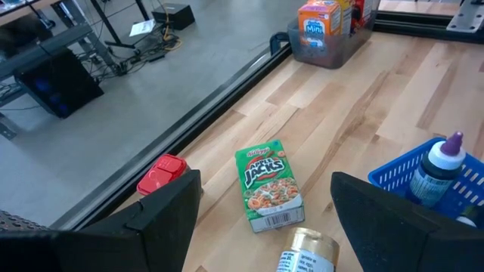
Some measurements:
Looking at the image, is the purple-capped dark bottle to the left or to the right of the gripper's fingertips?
right
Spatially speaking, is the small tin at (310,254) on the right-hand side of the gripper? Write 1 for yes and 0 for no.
1
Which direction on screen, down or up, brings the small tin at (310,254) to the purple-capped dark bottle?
up
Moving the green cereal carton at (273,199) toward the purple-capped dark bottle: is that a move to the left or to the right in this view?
right
